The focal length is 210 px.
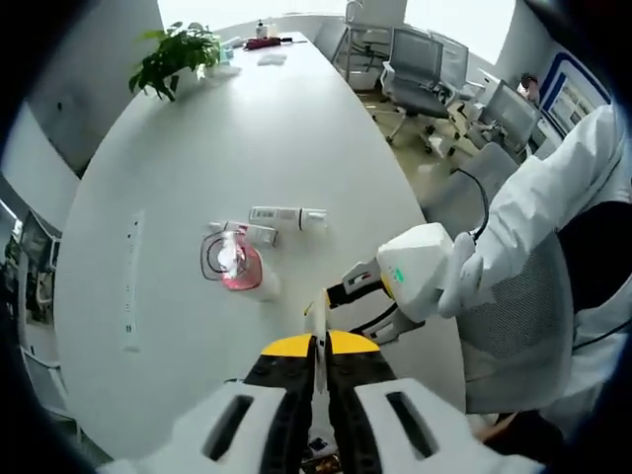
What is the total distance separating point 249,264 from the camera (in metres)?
0.17

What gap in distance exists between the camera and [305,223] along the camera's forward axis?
314 millimetres

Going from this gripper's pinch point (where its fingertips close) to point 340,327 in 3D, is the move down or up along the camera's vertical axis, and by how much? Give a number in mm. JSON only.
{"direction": "down", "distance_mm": 77}

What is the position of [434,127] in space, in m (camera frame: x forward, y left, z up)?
(1.630, -1.143, 1.081)

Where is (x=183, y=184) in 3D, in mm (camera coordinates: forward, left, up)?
(368, 293, 113)

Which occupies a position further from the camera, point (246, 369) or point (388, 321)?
point (246, 369)

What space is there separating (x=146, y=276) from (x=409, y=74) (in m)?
1.97

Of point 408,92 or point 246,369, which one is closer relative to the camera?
point 246,369

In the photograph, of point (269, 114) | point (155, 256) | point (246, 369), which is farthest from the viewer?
point (269, 114)

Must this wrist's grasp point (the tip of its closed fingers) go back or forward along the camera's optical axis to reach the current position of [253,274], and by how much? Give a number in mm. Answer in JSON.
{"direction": "forward", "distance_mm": 47}

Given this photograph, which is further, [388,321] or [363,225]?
[363,225]

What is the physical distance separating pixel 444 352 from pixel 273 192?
40.5 centimetres

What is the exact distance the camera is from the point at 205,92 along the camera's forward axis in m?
0.55

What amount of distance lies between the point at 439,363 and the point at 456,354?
0.04 m

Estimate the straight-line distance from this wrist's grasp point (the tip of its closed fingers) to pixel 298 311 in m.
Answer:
0.17

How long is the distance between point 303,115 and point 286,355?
0.52 m

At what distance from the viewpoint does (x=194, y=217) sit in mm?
335

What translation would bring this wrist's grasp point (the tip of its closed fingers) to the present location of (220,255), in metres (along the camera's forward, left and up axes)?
(0.019, 0.071, 0.037)

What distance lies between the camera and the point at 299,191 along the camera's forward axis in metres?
0.36

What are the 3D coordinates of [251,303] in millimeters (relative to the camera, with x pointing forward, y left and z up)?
(282, 100, -97)

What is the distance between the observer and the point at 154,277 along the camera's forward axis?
0.29 meters

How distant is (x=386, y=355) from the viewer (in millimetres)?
257

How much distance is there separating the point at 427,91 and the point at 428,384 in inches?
77.84

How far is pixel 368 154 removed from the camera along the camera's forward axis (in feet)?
1.33

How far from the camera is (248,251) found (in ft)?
0.57

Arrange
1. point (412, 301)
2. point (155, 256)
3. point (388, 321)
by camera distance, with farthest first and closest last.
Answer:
point (155, 256), point (388, 321), point (412, 301)

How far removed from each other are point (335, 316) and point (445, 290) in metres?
0.19
